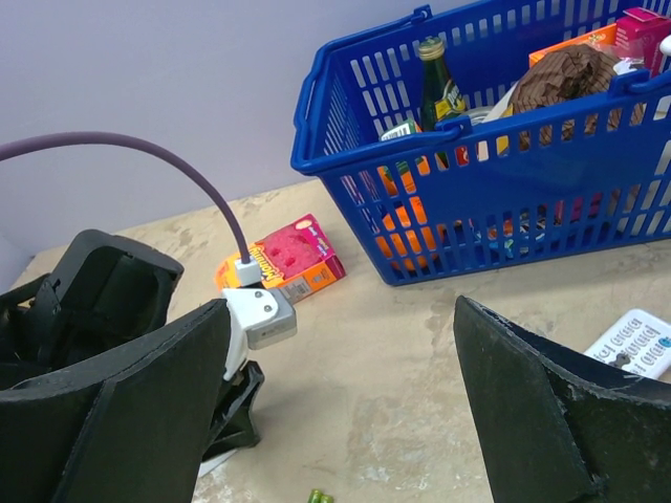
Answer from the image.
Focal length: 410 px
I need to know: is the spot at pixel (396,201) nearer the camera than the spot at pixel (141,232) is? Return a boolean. True
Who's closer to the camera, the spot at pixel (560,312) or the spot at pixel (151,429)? The spot at pixel (151,429).
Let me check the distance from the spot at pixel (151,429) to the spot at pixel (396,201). 12.6 in.
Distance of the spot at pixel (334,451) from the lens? 15.1 in.
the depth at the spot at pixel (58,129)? 26.2 in.
